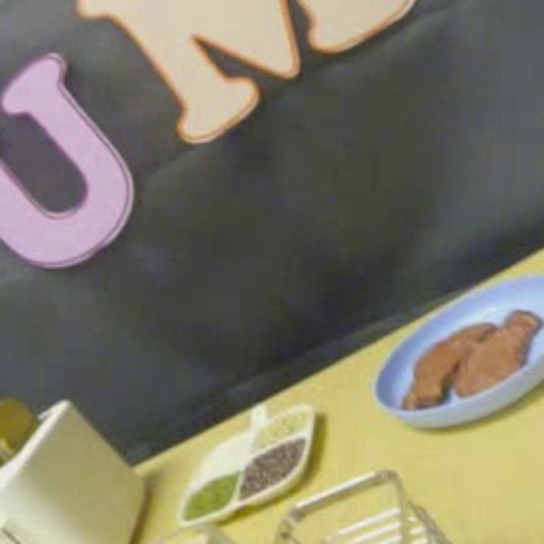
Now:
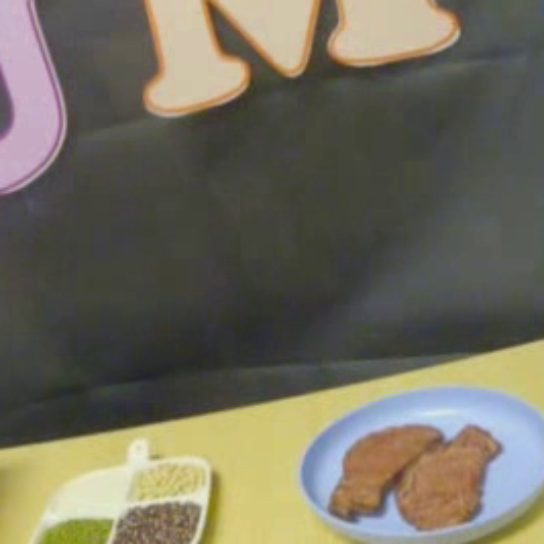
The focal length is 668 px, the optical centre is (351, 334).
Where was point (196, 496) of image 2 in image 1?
[302, 432]
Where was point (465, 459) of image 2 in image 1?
[510, 338]
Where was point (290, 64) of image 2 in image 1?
[286, 67]
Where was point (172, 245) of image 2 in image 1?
[252, 244]
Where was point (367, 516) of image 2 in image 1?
[433, 405]
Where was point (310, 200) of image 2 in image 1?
[350, 173]
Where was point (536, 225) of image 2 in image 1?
out of view
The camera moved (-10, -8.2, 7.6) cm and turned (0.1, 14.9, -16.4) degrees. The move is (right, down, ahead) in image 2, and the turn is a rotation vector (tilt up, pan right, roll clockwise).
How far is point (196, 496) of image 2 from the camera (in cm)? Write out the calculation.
In image 1: (302, 432)
Lens distortion: too large to triangulate
Depth: about 51.7 cm
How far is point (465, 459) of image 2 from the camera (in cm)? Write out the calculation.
In image 1: (510, 338)
Lens distortion: too large to triangulate
Depth: about 49.1 cm
